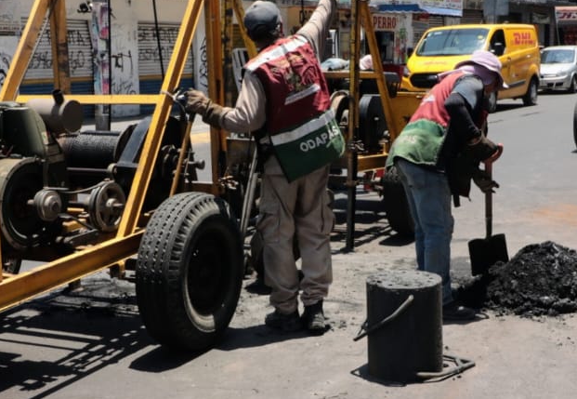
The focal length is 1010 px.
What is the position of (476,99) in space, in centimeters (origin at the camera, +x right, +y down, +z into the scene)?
(117, -63, 630)

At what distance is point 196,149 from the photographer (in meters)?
16.6

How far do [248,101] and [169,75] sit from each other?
1.51 ft

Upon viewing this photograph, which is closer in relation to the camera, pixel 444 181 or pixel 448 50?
pixel 444 181

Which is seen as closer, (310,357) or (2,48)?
(310,357)

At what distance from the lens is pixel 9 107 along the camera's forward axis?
5395 millimetres

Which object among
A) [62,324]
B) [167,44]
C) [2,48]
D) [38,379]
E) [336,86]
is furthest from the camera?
[167,44]

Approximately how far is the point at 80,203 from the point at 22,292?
3.19ft

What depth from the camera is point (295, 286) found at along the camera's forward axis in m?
6.04

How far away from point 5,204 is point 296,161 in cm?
164

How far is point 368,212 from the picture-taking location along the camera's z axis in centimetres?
987

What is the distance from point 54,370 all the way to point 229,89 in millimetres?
2549

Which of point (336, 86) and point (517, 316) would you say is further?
point (336, 86)

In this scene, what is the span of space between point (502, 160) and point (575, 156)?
1.16 m

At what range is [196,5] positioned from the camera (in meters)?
5.94

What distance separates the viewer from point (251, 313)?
6465 mm

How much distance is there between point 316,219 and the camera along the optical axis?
6.04 metres

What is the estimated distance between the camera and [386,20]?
106 feet

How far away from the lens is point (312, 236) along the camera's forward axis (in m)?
6.06

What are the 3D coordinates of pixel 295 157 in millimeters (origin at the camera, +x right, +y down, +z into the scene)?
(37, -239, 5747)

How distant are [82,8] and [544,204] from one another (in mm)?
6569

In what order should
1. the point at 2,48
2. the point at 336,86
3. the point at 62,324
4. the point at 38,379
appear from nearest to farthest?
the point at 38,379
the point at 62,324
the point at 336,86
the point at 2,48

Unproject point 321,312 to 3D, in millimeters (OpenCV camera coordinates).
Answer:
(201, 680, 6065)
